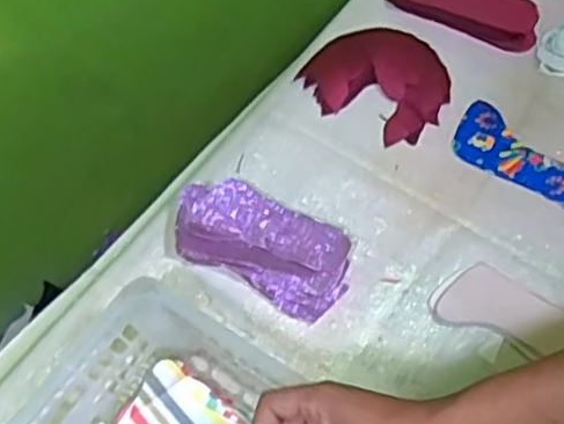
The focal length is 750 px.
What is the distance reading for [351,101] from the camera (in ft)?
2.84

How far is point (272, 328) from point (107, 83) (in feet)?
2.08

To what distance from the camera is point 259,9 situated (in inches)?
49.17

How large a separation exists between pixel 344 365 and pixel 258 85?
0.74m

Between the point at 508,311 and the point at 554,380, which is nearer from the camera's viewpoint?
the point at 554,380

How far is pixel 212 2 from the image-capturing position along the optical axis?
123.4cm

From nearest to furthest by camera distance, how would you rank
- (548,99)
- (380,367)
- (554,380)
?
(554,380) → (380,367) → (548,99)

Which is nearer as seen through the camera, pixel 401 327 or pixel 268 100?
pixel 401 327

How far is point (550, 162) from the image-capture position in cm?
80.3

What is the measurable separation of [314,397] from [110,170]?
977 millimetres

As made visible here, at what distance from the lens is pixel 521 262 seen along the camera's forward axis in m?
0.76

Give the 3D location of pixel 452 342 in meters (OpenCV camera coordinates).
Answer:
(0.170, 0.130, 0.725)

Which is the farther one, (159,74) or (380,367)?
(159,74)

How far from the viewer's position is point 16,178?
1322 millimetres

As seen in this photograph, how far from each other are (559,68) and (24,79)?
2.458 ft

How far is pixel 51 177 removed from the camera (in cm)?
136.5

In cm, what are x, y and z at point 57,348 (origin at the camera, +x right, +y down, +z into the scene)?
(-22.4, 14.0, 79.5)

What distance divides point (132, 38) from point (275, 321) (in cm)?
62.4

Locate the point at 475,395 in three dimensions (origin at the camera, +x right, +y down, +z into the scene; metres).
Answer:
(0.127, 0.121, 0.475)

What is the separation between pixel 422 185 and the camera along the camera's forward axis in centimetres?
81.8

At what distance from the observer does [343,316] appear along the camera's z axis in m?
0.77

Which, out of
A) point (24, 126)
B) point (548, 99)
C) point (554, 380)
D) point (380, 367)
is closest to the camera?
point (554, 380)

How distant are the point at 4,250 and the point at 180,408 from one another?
2.752ft
